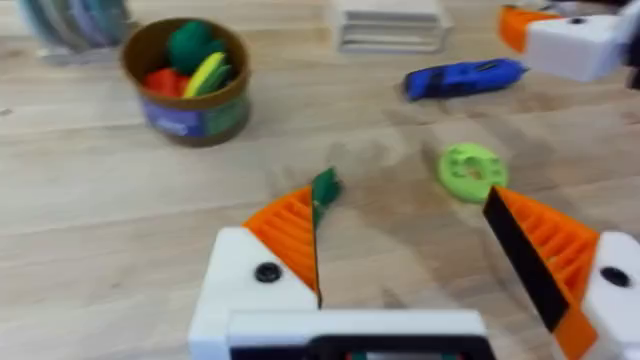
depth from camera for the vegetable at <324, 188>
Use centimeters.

about 42.9 centimeters

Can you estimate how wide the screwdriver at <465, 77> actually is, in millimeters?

about 50 millimeters

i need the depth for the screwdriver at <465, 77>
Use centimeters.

about 55.0 centimeters

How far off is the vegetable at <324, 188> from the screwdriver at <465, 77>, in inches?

about 11.7 inches

